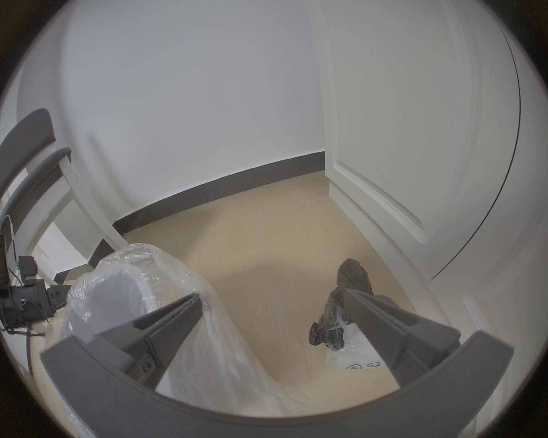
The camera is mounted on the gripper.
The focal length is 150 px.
[request] Distance of the point at (379, 185) from the lens in cm? A rough figure will do. Write numbers in words.
[reply] twenty-four centimetres
[request] Please compute the straight-line distance between the point at (379, 185) and the point at (381, 287). I need it in cm. A rough figure will do. Write numbers in words.
[reply] twenty-one centimetres
[request] 40 centimetres: is the point at (393, 150) farther than that from the camera?
[reply] no
